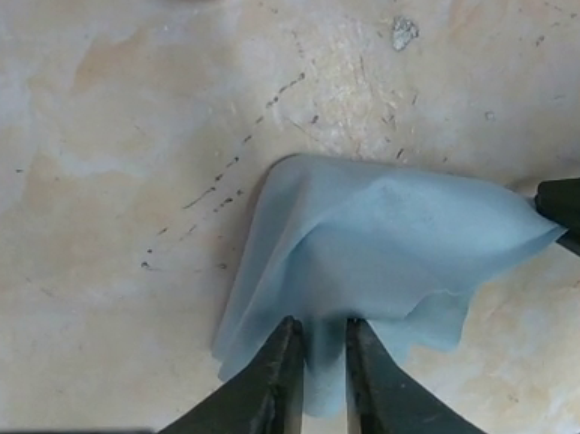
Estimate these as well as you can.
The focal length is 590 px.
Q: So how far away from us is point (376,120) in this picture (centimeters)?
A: about 17.2cm
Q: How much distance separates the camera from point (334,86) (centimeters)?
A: about 16.7cm
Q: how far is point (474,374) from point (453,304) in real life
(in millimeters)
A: about 46mm
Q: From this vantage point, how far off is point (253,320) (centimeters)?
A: about 15.6cm
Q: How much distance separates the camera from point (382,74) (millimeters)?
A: about 171mm
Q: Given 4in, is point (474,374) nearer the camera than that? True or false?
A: false
